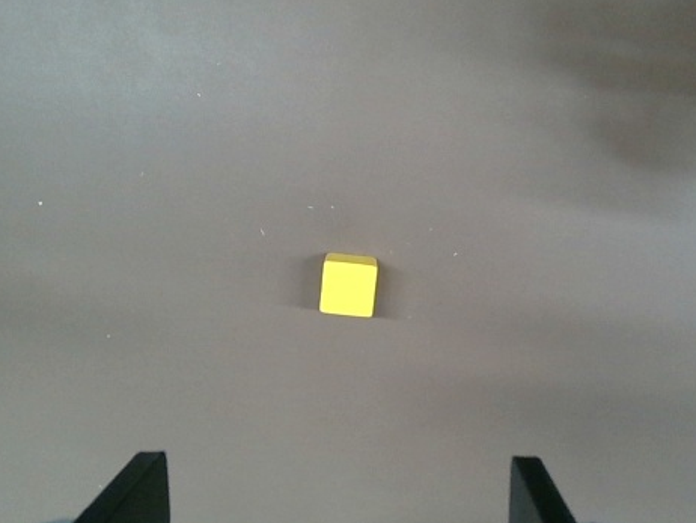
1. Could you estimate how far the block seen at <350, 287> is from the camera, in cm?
54.8 centimeters
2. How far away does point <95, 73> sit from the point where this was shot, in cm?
56.8 centimeters
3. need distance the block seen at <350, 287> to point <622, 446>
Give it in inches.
13.9 inches
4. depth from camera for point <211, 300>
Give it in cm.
60.5 centimeters
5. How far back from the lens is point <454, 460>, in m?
0.627 meters
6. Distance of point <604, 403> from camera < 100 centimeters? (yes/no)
yes
